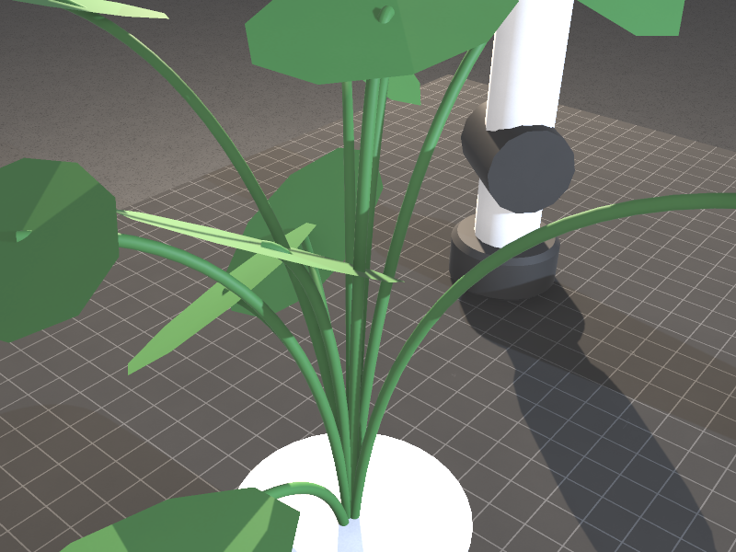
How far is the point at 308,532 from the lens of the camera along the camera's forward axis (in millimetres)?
313

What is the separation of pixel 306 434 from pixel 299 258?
0.242 meters

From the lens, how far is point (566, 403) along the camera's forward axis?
50.4 centimetres

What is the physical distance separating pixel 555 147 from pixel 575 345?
0.419 feet

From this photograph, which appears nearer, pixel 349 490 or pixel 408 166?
pixel 349 490

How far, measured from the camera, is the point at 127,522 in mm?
242

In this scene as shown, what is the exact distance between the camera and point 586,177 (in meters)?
0.774

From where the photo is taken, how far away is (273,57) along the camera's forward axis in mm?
223

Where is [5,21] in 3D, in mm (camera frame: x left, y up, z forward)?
(1721, 1209, 4063)

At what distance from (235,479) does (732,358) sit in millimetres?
322

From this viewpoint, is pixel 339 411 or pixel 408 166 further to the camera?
pixel 408 166

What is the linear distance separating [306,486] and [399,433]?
203 millimetres

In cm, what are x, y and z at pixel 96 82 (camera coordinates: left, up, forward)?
(107.0, 76.2, 336.5)

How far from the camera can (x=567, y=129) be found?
0.871 m

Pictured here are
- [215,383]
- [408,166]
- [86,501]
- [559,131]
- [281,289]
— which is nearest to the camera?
[281,289]

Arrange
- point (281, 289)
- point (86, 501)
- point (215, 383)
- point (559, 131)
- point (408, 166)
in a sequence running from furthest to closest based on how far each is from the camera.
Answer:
1. point (559, 131)
2. point (408, 166)
3. point (215, 383)
4. point (86, 501)
5. point (281, 289)

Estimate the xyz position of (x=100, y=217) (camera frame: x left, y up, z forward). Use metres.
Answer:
(0.070, 0.015, 0.223)

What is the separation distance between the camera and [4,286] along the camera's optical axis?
21.7 cm

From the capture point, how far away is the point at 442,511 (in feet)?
1.058

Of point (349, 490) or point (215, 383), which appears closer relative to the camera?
point (349, 490)

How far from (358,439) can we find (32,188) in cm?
13.6

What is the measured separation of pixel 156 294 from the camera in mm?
594

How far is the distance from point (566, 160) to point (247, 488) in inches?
14.60
